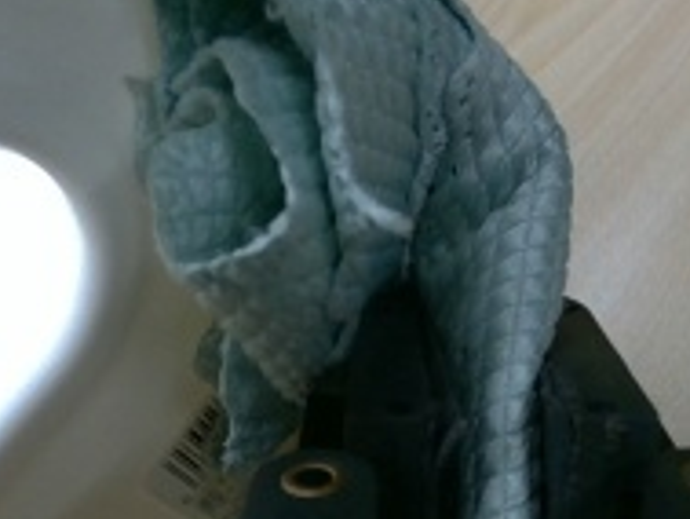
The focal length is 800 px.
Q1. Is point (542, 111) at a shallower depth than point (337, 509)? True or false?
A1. False.

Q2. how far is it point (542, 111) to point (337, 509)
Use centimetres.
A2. 5.8 cm.

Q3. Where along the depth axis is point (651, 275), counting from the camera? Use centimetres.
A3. 16.2 cm.

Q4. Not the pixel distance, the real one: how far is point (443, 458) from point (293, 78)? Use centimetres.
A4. 4.8 cm.

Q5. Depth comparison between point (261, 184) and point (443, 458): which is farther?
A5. Point (261, 184).

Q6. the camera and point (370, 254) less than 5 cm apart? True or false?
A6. False.

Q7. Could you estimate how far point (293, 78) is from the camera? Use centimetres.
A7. 9.6 cm.

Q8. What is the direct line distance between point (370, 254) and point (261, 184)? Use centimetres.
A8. 1.6 cm.

